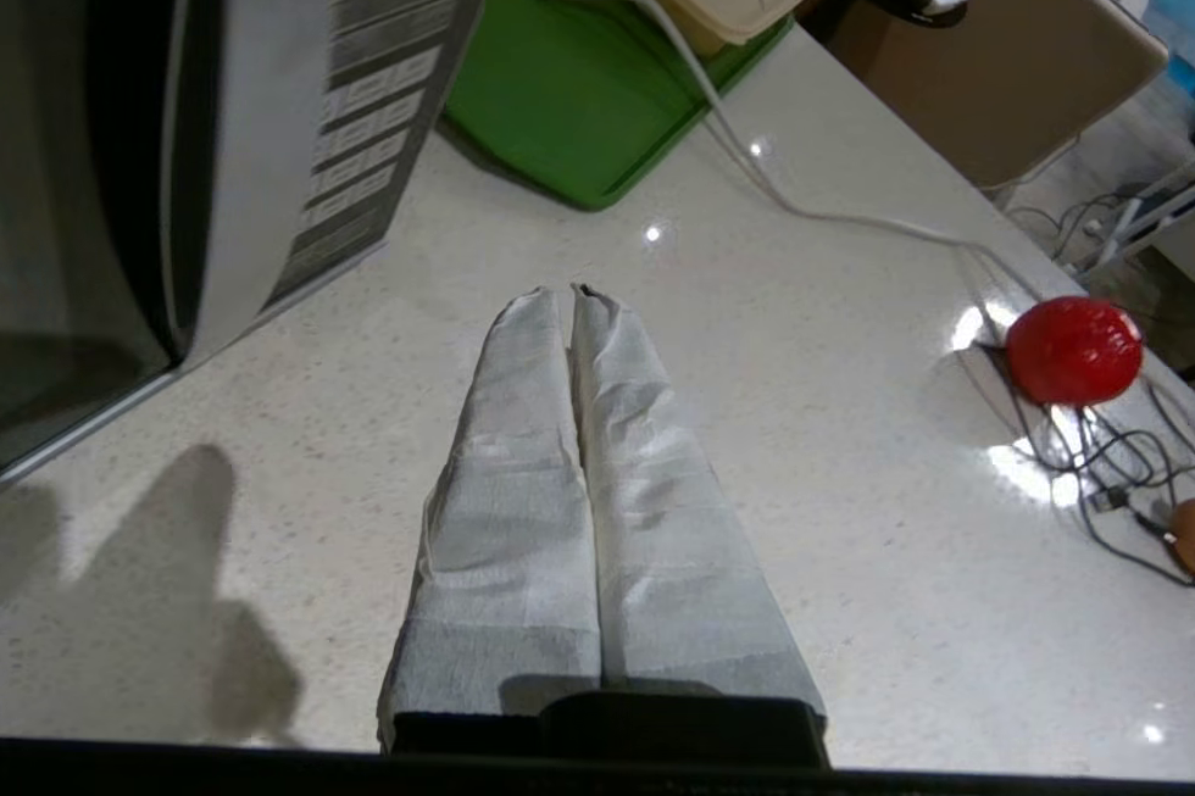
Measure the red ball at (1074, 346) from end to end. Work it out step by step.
Physical span ~ 7.5 cm
Edges: (1074, 296), (1074, 405)
Span in pixels = 405 - 296 = 109 px
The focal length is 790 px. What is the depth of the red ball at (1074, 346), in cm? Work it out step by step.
Distance from the camera = focal length * physical span / span in pixels = 790 * 7.5 / 109 = 54.4 cm
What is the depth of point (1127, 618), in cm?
50.2
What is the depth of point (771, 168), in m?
0.56
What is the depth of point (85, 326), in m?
0.25
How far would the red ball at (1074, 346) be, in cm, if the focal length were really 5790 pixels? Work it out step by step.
Distance from the camera = focal length * physical span / span in pixels = 5790 * 7.5 / 109 = 398.4 cm
